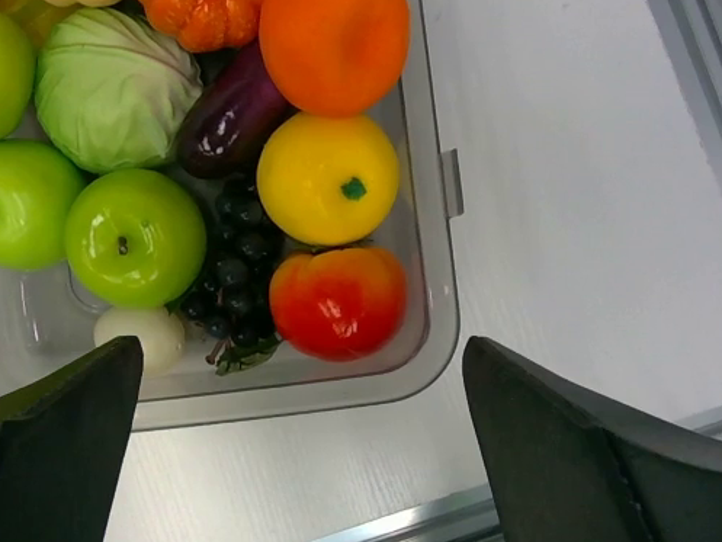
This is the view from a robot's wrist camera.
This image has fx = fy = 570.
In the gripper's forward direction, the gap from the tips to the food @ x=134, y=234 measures thirteen centimetres.
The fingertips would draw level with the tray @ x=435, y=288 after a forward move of ten centimetres.
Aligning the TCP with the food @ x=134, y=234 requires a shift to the left.
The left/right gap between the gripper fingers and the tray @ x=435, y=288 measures seven centimetres right.
